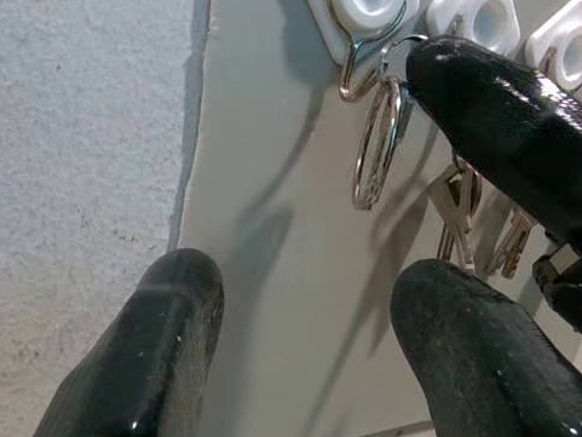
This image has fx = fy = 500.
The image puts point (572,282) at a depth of 13.9 cm.
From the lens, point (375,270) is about 21.8 cm away.
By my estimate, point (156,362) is 6.1 cm from the camera.
